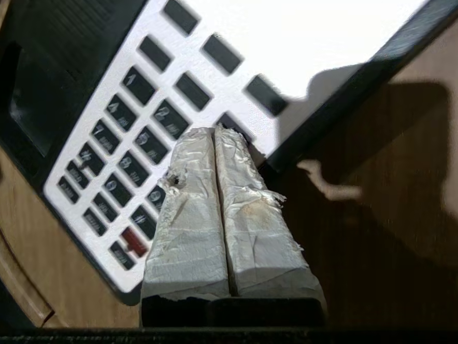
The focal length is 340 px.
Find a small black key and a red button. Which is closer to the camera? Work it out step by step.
Small black key: pixel (258, 88), depth ≈ 12.6 cm
Red button: pixel (134, 244), depth ≈ 17.4 cm
Comparison: 12.6 < 17.4
Answer: small black key
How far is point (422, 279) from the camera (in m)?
0.147
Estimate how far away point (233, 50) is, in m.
0.128
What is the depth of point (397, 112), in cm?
13.9
